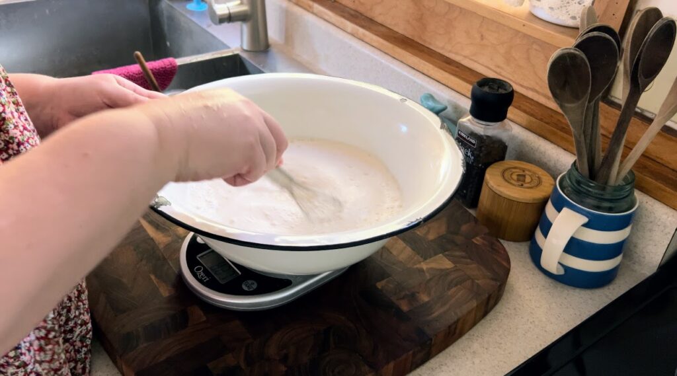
<question>How far does the camera sit from the dark glass bottle? I need it in cm.</question>
<answer>Looks like 114.2 cm.</answer>
<question>Along the viewing direction, how far away is the utensil holder? I need it in cm.</question>
<answer>The utensil holder sits about 102.8 cm away.</answer>
<question>How far into the scene is the digital kitchen scale, counting from the camera? I need it in cm.</question>
<answer>About 100.6 cm from the camera.</answer>
<question>Which object has the greater depth, the surface at [138, 168] or the surface at [527, 291]?</question>
<answer>The surface at [527, 291], I'd say.</answer>
<question>Quick check: how far is the dark glass bottle near [482, 135] from the digital kitchen scale near [240, 280]? I need it in cm.</question>
<answer>It comes to 37.4 cm.</answer>
<question>what is distance of the surface at [403, 276] to the camera
I need it in cm.</question>
<answer>104.6 cm or so.</answer>
